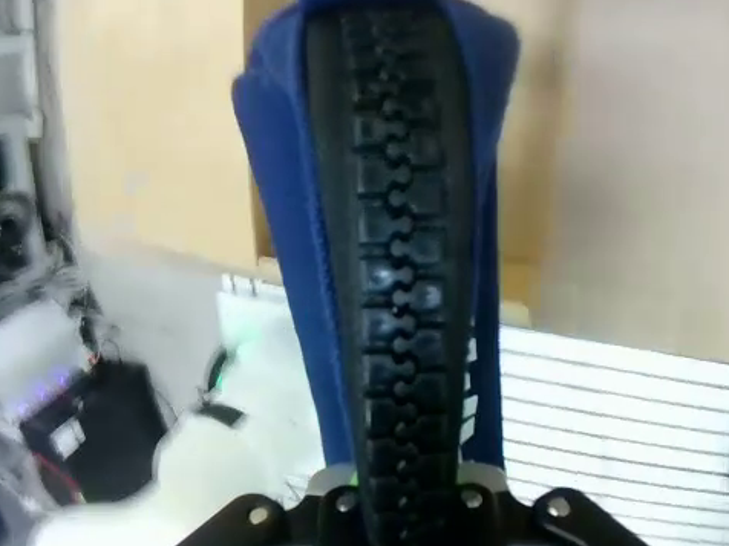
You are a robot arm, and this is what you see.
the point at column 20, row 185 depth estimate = 1.73 metres.
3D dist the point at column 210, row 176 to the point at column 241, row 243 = 0.05 metres.
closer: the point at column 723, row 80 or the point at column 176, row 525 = The point at column 723, row 80.
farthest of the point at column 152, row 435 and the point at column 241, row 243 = The point at column 152, row 435.
